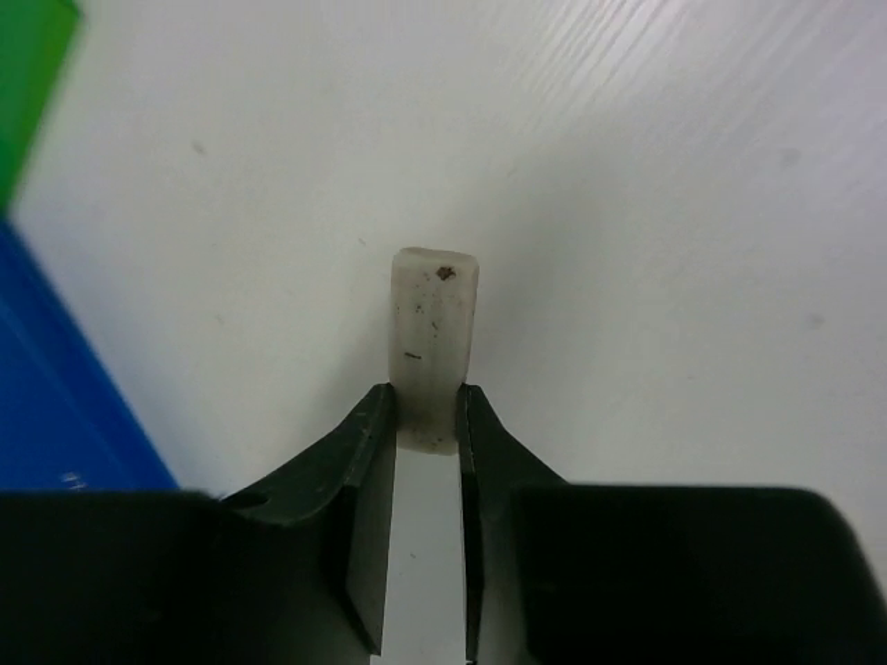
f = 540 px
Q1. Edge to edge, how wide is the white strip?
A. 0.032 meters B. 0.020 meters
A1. B

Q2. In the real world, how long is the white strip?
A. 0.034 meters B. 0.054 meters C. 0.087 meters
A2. B

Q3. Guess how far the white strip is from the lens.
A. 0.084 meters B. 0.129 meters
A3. B

